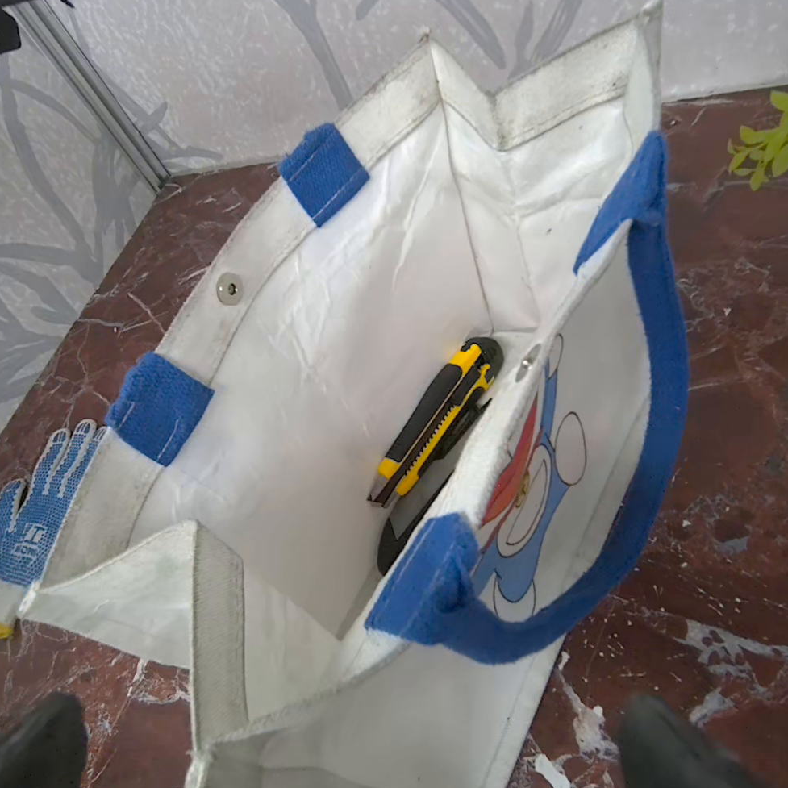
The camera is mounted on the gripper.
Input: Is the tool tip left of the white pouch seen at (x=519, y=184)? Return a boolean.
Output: True
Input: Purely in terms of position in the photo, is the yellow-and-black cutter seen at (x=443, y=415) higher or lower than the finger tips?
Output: Higher
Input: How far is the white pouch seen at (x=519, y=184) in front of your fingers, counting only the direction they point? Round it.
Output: ~23 cm
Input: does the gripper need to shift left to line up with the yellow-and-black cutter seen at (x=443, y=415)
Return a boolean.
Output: False
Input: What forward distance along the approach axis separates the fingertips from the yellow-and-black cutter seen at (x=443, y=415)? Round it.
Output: ~30 cm
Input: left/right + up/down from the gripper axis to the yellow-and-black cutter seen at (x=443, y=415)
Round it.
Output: Right by 7 cm, then down by 10 cm
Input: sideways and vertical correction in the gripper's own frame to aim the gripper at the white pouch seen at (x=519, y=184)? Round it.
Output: Right by 8 cm, then up by 6 cm
